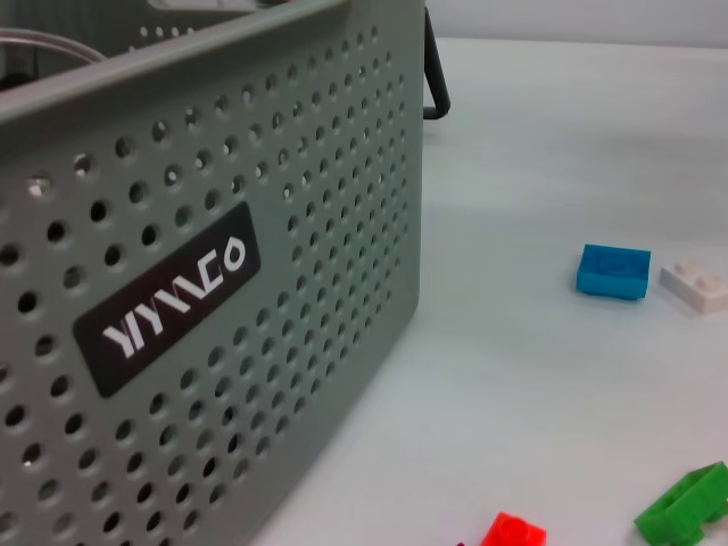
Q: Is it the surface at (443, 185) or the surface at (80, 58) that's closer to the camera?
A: That's the surface at (80, 58).
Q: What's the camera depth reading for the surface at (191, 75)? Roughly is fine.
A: 154 millimetres, roughly.
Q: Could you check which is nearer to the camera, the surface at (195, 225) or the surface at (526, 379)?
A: The closer one is the surface at (195, 225).
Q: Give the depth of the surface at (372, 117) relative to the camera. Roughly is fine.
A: 236 millimetres, roughly.
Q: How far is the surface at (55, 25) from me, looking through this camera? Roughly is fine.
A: Estimated at 376 millimetres.
